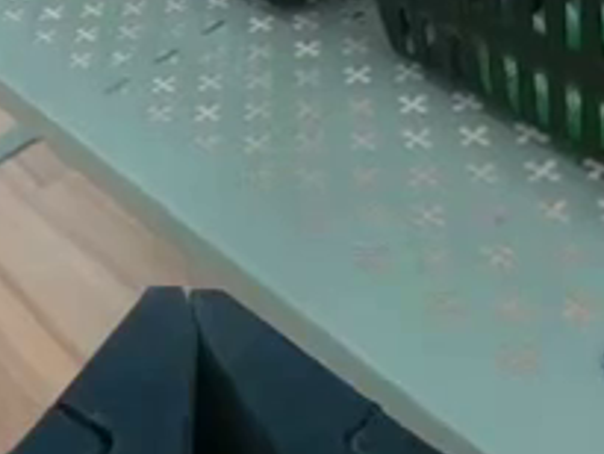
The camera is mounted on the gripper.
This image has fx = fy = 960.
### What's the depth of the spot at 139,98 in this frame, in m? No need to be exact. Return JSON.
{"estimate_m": 0.23}

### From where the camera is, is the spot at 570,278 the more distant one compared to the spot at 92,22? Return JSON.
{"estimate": false}

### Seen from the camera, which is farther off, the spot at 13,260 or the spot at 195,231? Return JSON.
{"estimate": "spot at 13,260"}

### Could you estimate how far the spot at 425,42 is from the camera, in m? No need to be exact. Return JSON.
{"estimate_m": 0.21}

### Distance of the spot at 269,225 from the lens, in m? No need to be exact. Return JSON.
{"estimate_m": 0.20}

